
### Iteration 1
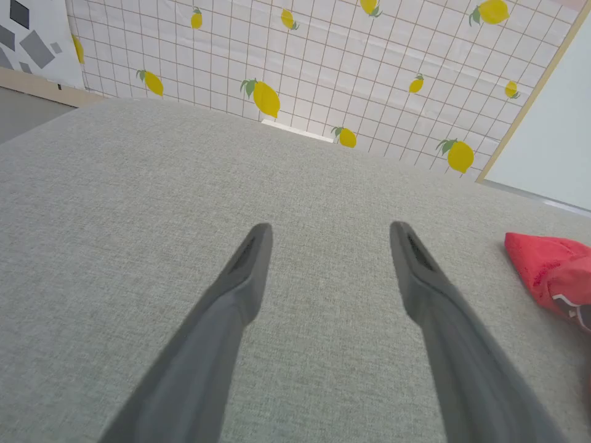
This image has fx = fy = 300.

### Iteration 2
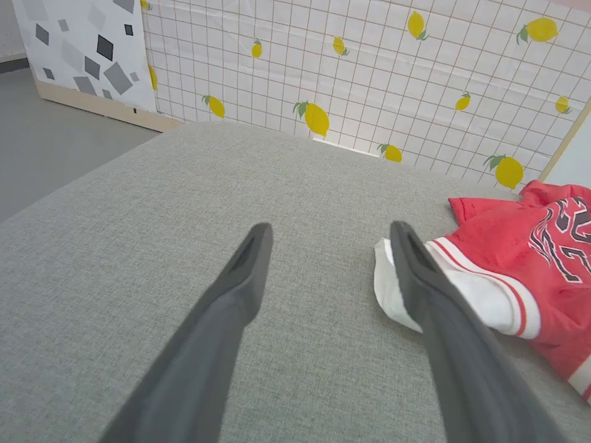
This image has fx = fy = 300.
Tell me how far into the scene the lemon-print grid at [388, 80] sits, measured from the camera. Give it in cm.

Its depth is about 77.6 centimeters.

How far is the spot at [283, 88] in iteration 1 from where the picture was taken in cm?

Approximately 81.7 centimeters.

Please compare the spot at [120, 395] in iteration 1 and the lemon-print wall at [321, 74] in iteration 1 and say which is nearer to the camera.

The spot at [120, 395] in iteration 1 is closer to the camera.

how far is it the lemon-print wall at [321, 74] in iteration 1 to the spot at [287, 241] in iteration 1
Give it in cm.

Approximately 69.2 centimeters.

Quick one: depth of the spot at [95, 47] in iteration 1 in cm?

I'd estimate 85.2 centimeters.

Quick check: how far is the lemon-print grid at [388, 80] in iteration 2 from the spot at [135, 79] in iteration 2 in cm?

Somewhere around 82.6 centimeters.

